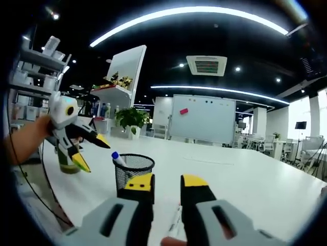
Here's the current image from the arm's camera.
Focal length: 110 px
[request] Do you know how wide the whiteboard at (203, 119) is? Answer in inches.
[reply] 23.4
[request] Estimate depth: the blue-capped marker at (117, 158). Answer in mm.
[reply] 171
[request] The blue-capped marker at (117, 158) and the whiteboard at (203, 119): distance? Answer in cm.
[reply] 133.1
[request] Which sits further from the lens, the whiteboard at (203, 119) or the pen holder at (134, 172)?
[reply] whiteboard
